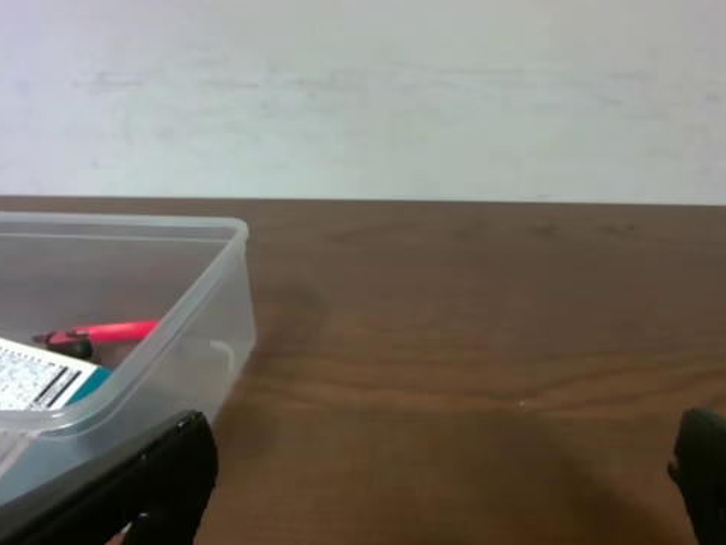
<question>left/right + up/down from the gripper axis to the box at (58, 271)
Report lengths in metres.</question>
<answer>The alignment correction needed for the box at (58, 271) in the gripper's own frame is 0.293 m left and 0.085 m down.</answer>
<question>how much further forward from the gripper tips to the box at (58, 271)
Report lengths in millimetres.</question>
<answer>Depth-wise, along the approach, the box at (58, 271) lies in front of the fingers by 267 mm.</answer>
